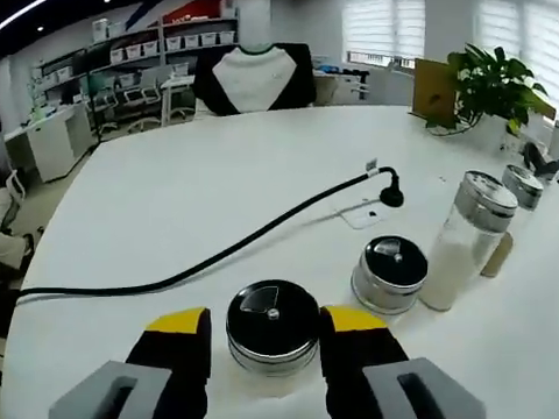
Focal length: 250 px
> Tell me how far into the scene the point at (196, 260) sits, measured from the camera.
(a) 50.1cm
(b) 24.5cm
(b) 24.5cm
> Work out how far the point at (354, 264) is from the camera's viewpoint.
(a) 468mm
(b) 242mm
(b) 242mm
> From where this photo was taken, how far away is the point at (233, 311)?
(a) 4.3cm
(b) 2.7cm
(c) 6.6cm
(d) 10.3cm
(d) 10.3cm
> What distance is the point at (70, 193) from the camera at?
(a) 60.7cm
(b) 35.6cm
(b) 35.6cm
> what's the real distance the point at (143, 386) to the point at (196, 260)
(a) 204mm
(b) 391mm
(a) 204mm
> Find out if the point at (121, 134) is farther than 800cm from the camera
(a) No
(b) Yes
(a) No
